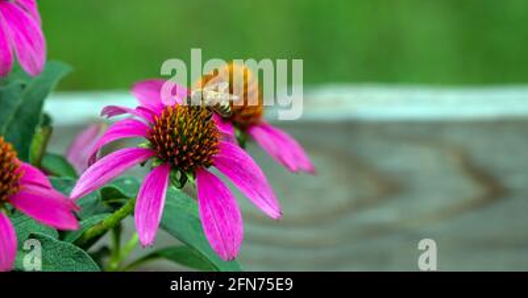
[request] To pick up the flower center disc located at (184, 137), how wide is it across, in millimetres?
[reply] 27
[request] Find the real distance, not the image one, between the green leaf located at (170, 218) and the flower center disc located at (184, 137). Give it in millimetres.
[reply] 59
